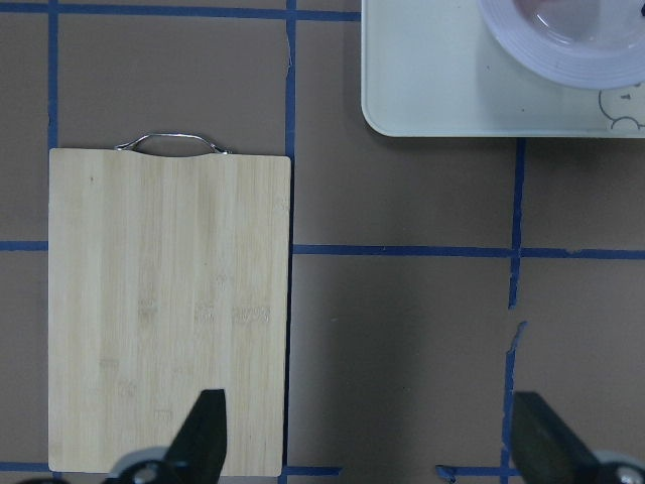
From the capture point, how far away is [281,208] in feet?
1.557

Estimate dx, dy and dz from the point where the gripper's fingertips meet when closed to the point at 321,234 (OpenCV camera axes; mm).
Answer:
(-16, -67, 326)

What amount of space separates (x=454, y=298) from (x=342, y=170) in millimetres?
178

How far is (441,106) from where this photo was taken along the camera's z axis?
479 mm

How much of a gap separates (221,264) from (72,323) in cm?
16.3

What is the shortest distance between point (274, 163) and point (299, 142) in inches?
1.37

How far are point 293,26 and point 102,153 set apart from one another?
0.232 metres

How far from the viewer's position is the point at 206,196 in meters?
0.472

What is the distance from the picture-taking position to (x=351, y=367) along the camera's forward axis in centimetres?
49.5

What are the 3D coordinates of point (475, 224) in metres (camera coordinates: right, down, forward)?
(0.157, -0.020, 0.488)

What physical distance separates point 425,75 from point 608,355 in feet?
1.161

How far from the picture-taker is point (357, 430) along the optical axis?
19.65 inches

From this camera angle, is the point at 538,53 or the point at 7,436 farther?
the point at 7,436

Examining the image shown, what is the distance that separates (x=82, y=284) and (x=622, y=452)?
59.9 centimetres

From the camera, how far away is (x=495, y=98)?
48.0 cm

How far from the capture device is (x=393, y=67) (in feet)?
1.561

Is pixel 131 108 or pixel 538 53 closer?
pixel 538 53

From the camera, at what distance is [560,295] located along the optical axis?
493mm

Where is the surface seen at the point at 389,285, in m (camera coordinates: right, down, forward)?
(0.068, 0.044, 0.491)

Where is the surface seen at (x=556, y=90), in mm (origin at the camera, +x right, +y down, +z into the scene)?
(239, -158, 481)

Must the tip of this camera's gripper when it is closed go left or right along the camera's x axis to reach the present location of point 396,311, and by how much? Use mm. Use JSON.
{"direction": "right", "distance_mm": 63}

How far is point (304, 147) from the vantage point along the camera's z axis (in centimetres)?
48.1

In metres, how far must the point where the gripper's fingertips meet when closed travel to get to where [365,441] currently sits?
0.374

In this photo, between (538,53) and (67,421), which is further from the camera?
(67,421)

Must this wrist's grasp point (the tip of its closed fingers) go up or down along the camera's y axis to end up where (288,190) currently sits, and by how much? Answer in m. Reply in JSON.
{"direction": "up", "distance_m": 0.112}
